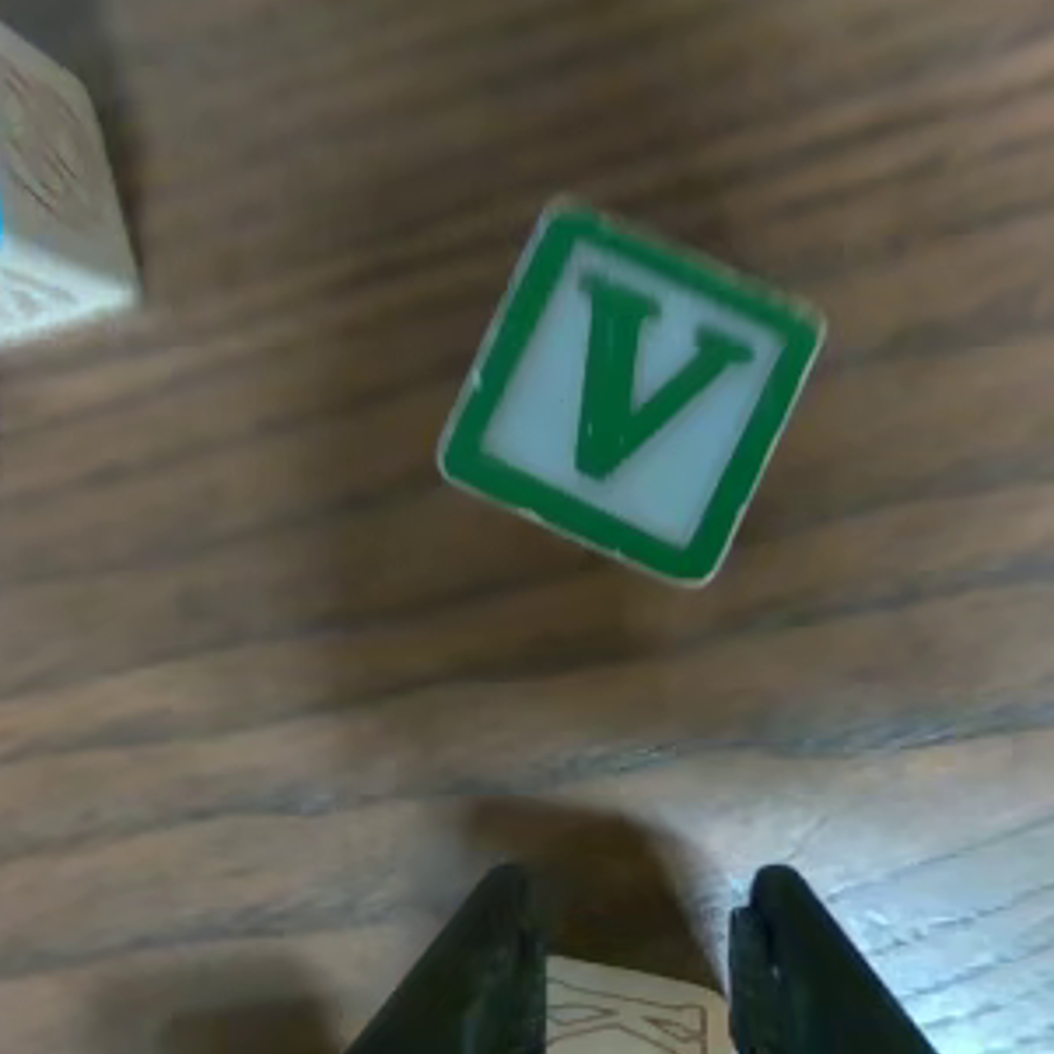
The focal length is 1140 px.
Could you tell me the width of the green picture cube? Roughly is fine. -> 1 in
